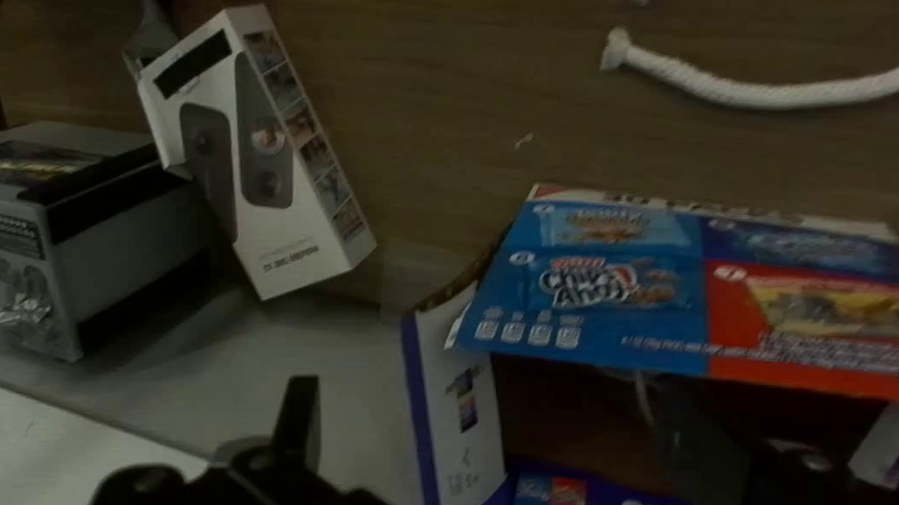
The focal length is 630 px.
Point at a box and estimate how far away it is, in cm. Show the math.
Pixel: (236, 130)
Edges: (189, 34), (309, 284)
Span in pixels = √((309 - 189)² + (284 - 34)²) = 277 px
Actual span ≈ 23.1 cm
Distance from the camera = focal length × actual span / span in pixels = 630 × 23.1 / 277 = 52.5 cm
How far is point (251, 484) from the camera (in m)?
0.108
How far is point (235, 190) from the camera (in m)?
0.568
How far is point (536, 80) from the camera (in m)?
0.482
